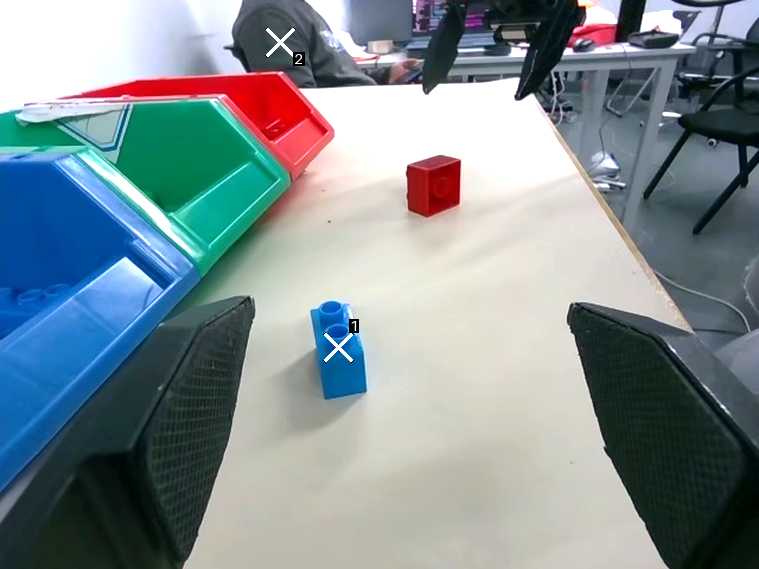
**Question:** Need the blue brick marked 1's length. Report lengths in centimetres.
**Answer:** about 3.8 centimetres

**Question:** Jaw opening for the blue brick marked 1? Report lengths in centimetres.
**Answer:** about 1.6 centimetres

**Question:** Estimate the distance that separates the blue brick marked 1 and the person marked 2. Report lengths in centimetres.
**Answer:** about 105.9 centimetres

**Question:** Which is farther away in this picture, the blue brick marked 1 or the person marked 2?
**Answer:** the person

